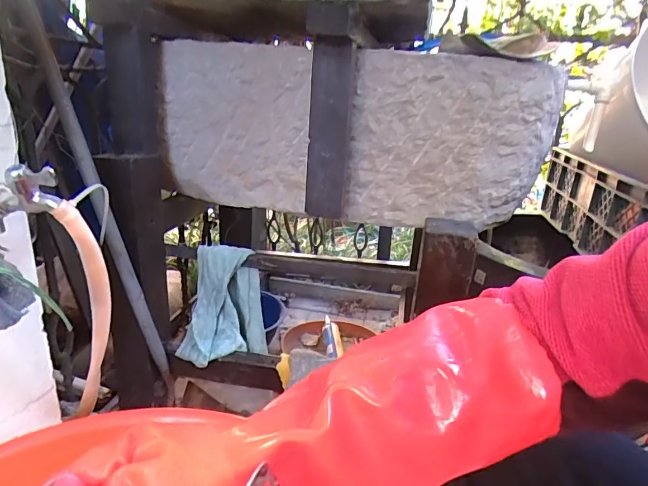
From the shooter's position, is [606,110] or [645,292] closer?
[645,292]

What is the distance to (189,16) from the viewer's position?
959 mm

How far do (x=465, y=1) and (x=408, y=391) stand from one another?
1938 millimetres

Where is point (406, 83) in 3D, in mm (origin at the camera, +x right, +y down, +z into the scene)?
(148, -286, 786)

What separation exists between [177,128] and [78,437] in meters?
0.582

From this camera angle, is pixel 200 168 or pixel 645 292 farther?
pixel 200 168

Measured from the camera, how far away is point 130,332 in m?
0.951

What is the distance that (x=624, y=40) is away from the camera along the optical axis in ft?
5.455

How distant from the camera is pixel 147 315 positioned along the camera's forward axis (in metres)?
0.861

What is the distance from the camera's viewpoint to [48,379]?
699 mm

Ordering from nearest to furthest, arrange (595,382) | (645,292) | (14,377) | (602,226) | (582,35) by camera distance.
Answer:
(645,292) → (595,382) → (14,377) → (602,226) → (582,35)

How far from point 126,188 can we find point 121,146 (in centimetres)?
10.7

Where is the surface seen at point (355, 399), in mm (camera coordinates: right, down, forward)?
(19, 95, 268)

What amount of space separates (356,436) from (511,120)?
69.8 cm

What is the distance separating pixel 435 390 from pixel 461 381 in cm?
1.8

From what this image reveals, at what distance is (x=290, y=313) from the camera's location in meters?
1.614

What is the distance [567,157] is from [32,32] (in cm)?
113.7

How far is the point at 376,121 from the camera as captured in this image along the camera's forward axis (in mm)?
816

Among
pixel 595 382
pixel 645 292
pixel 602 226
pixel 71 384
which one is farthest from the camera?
pixel 71 384

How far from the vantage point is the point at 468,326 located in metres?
0.306

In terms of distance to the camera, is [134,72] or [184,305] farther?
[184,305]

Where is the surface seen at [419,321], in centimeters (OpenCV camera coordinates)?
(7.1, 5.8, 32.3)

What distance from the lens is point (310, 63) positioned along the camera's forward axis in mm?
783
